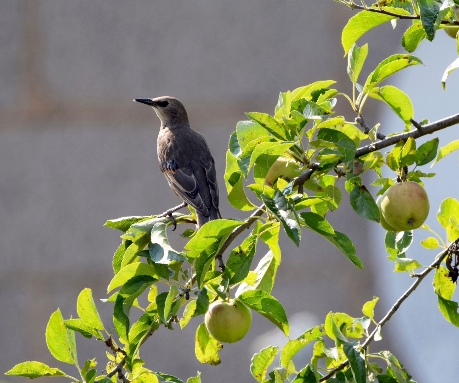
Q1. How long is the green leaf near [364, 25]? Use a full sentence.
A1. The real-world length of the green leaf near [364, 25] comes to approximately 8.5 cm.

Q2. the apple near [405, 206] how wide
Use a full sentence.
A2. The real width of the apple near [405, 206] is roughly 6.3 cm.

